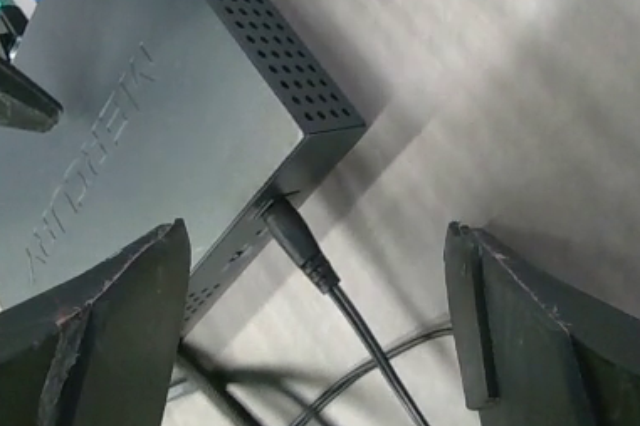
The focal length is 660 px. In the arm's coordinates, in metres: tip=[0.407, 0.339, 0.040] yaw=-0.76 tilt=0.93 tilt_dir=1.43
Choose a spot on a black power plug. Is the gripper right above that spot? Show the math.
Black power plug: at (299, 238)
Going straight down, the gripper lands at: (375, 221)
Offset right in the image ≈ -0.012 m
Offset up in the image ≈ -0.003 m
Image right, in the arm's axes = (cos(yaw), sin(yaw)) = (cos(-0.76), sin(-0.76)) = (0.725, -0.689)
Image up, in the arm's axes = (-sin(yaw), cos(yaw)) = (0.689, 0.725)
Move = offset right * image right + offset up * image up = -0.012 * (0.725, -0.689) + (-0.003) * (0.689, 0.725) = (-0.011, 0.006) m
New position = tip + move = (0.407, 0.339) + (-0.011, 0.006) = (0.396, 0.345) m
Distance to move = sqrt((-0.011)^2 + 0.006^2) = 0.013 m
Lined up (within 0.02 m)? 0.013 < 0.02, so yes
